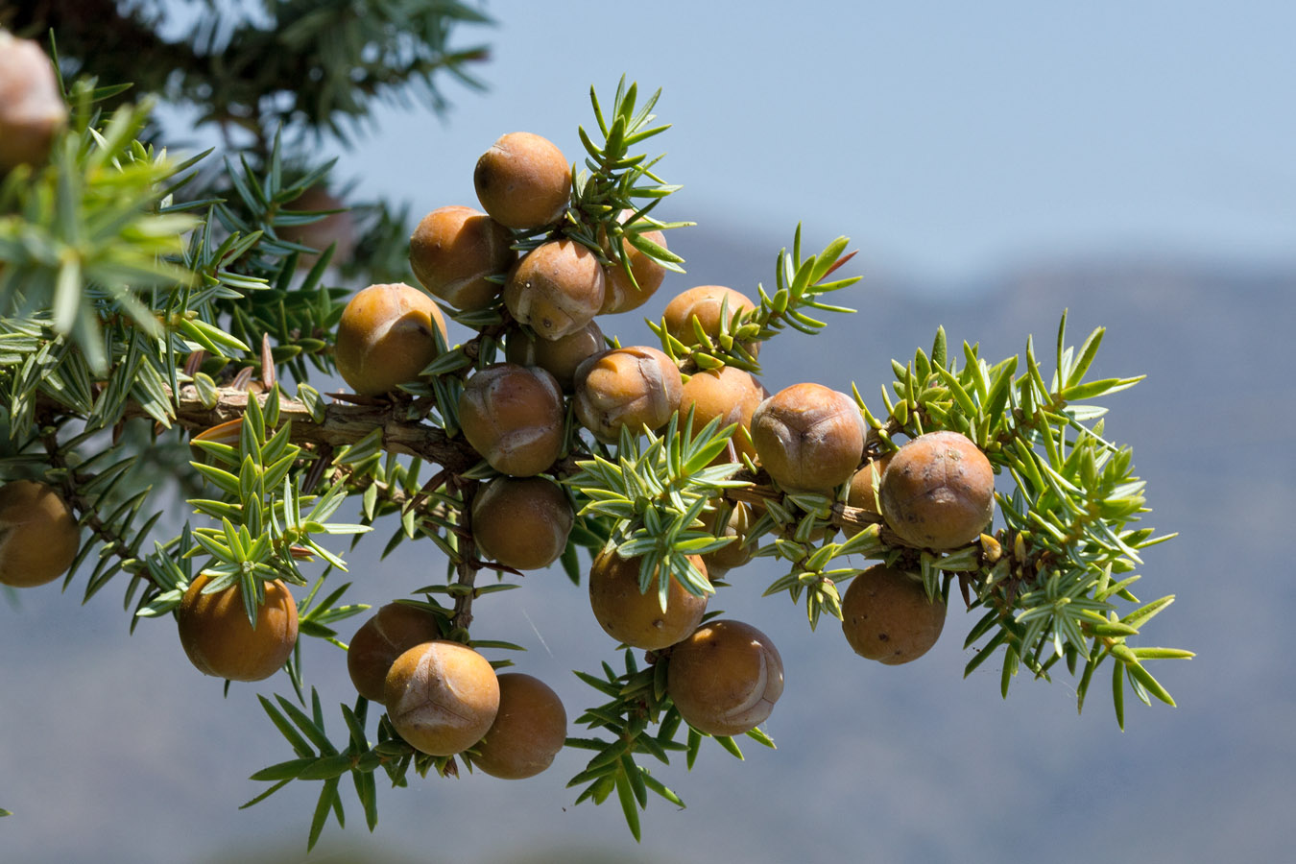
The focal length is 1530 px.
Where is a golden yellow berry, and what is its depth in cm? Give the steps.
Pixel: (639, 605)
Opposite edges: (589, 582), (696, 626)
Span in pixels = √((696 - 589)² + (626 - 582)²) = 116 px
Actual span ≈ 1.3 cm
Depth = focal length × actual span / span in pixels = 1530 × 1.3 / 116 = 17.1 cm
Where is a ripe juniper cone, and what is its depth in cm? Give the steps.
Pixel: (939, 492)
Opposite edges: (914, 544), (963, 436)
Span in pixels = √((963 - 914)² + (544 - 436)²) = 119 px
Actual span ≈ 1.2 cm
Depth = focal length × actual span / span in pixels = 1530 × 1.2 / 119 = 15.4 cm
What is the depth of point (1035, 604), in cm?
16.4
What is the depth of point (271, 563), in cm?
16.7
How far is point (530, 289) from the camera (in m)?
0.166
